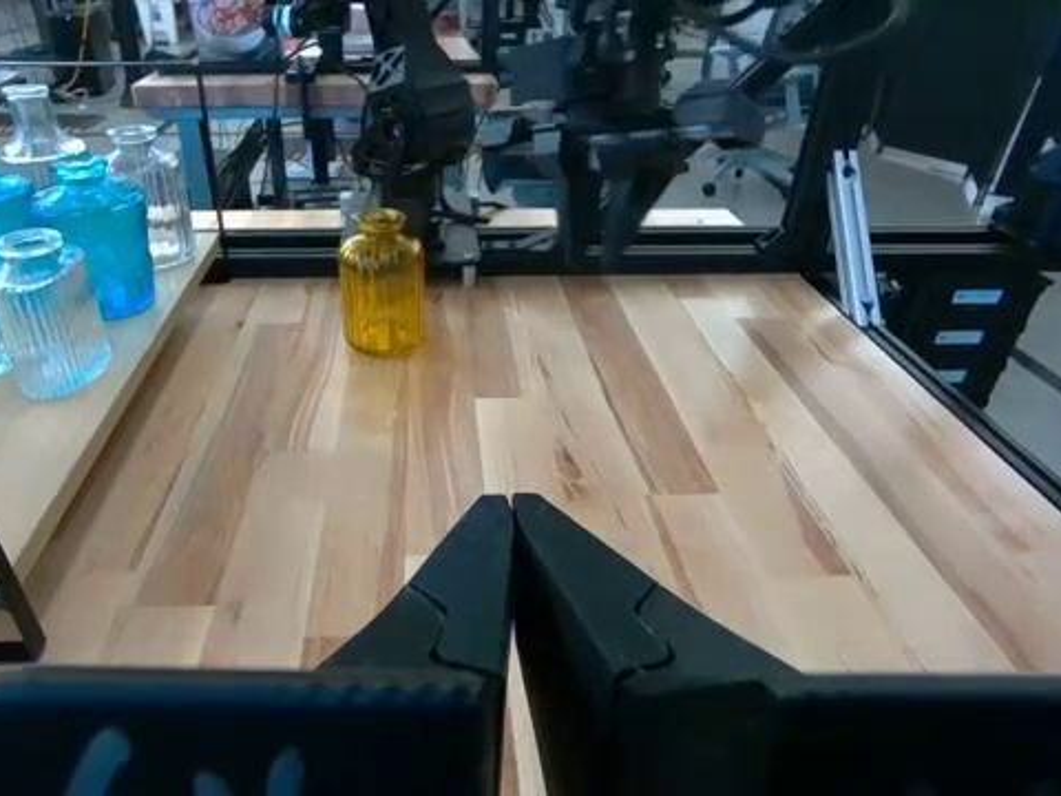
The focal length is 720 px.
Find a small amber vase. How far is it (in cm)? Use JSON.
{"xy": [381, 255], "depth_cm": 50.2}
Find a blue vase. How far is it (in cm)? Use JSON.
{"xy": [89, 206], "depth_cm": 44.0}
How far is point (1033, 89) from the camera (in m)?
0.599
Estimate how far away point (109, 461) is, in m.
0.424
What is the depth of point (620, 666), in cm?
5.9
